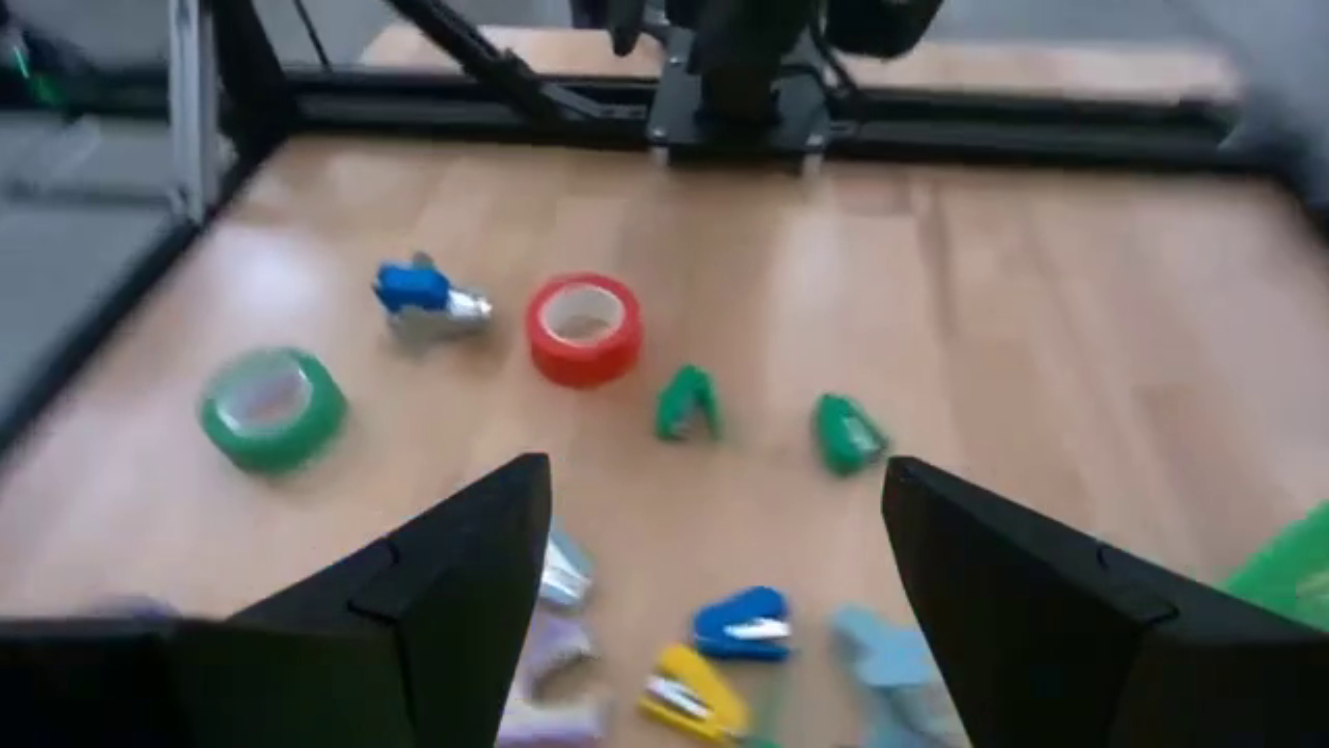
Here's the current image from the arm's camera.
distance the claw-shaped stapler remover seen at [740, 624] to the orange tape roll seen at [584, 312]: 0.186 meters.
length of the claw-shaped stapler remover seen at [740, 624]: 0.037 meters.
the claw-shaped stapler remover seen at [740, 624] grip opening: 0.024 meters.
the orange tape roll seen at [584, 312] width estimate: 0.058 meters.
